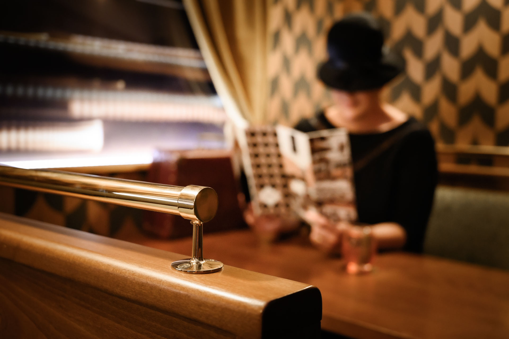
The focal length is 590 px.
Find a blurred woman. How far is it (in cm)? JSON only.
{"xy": [374, 140], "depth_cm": 190.7}
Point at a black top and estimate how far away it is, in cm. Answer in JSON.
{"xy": [392, 176], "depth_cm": 186.6}
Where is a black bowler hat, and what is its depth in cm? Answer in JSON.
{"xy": [359, 55], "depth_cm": 169.6}
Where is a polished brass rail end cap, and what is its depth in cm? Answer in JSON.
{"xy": [198, 203], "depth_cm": 82.9}
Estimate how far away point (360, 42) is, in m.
1.683
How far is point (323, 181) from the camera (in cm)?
161.1
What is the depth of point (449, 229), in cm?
193.4
